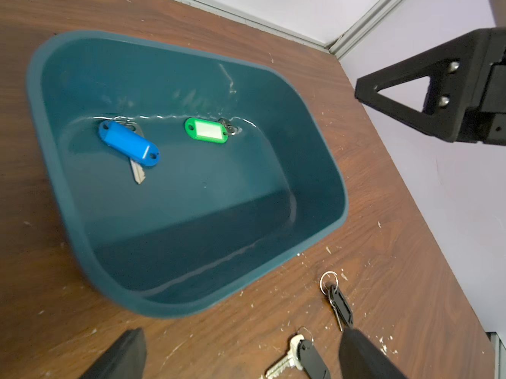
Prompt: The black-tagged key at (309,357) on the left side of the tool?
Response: No

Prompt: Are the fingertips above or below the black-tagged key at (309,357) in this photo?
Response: Above

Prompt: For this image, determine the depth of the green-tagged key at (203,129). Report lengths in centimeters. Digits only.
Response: 26.0

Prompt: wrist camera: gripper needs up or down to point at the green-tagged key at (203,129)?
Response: up

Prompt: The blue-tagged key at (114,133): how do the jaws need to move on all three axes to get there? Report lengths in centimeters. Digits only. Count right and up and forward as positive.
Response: [-9.5, 3.4, 13.1]

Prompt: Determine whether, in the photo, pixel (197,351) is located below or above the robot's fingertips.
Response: Below

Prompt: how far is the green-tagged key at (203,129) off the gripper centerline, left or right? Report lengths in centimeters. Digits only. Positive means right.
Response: -3.5

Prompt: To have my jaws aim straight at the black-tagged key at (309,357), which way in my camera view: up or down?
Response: down

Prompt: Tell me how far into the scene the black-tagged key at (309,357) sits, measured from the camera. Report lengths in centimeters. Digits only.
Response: 23.4

